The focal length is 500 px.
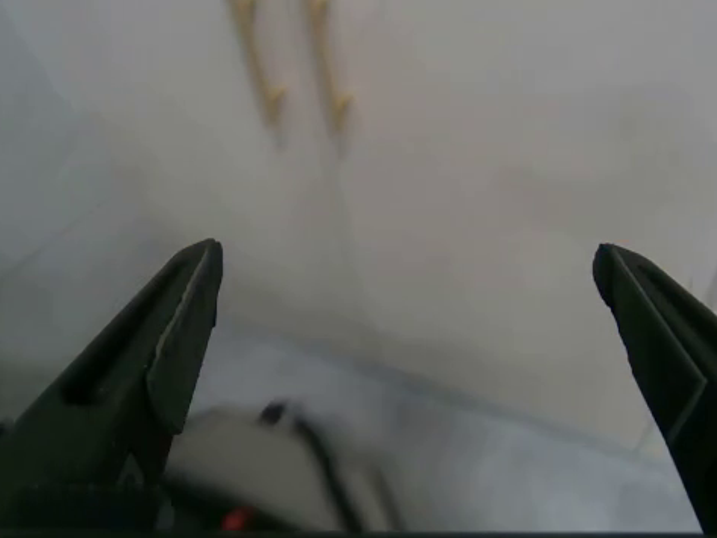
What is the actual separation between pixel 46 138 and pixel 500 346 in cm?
66.8

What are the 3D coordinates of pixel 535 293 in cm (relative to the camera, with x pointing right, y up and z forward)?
(18.7, -2.5, 51.7)

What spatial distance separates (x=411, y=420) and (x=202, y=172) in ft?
1.69

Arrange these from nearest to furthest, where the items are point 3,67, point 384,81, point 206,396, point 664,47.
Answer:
point 664,47 → point 384,81 → point 3,67 → point 206,396

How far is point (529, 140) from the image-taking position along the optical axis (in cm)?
40.6

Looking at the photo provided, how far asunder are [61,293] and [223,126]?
16.05 inches

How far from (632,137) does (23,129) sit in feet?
2.37

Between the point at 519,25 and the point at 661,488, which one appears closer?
the point at 519,25

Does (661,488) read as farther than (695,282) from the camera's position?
Yes

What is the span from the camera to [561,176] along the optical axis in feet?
1.36

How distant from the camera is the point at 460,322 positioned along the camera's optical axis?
2.010 feet

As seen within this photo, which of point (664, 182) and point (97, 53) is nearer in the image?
point (664, 182)

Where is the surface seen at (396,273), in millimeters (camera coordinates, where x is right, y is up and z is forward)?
(48, -6, 614)

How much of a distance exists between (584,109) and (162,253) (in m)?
0.75

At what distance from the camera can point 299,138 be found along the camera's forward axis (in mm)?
542

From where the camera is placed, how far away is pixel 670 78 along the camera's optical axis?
0.33 m

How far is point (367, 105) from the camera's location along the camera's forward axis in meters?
0.46

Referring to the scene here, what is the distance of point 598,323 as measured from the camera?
50.3 centimetres

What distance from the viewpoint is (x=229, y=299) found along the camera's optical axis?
904mm

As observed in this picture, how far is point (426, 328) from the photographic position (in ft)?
2.17

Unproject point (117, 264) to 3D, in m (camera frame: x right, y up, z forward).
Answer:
(-0.398, 0.008, 0.842)

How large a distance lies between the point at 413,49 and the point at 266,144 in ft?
0.77

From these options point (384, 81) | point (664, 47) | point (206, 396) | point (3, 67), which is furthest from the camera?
point (206, 396)
